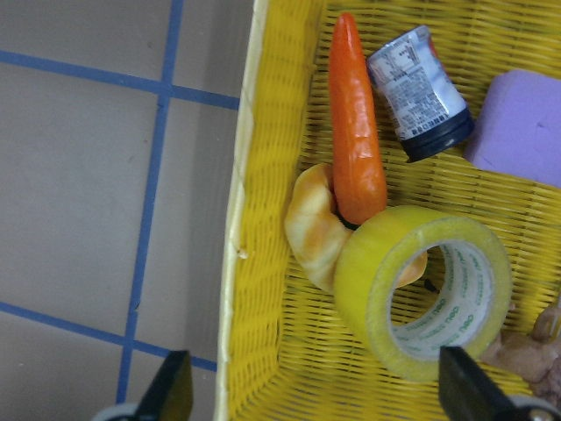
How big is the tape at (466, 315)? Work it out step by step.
Real size ≈ 11.7 cm
Opposite edges: (366, 222), (485, 349)
Size in the image = √((485 - 366)² + (349 - 222)²) = 174 px
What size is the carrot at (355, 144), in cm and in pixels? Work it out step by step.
Real size ≈ 13.6 cm
Opposite edges: (340, 17), (364, 221)
Size in the image = √((364 - 340)² + (221 - 17)²) = 205 px
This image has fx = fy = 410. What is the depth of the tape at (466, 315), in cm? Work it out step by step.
Depth = focal length × real size / size in the image = 410 × 11.7 / 174 = 27.6 cm
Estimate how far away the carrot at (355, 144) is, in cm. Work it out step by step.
Depth = focal length × real size / size in the image = 410 × 13.6 / 205 = 27.2 cm
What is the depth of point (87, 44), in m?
0.339
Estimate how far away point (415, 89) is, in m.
0.258
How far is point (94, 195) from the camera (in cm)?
36.6
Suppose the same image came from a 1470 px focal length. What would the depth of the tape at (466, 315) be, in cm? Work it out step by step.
Depth = focal length × real size / size in the image = 1470 × 11.7 / 174 = 98.8 cm
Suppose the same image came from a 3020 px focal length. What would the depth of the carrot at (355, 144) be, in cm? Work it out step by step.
Depth = focal length × real size / size in the image = 3020 × 13.6 / 205 = 200.4 cm
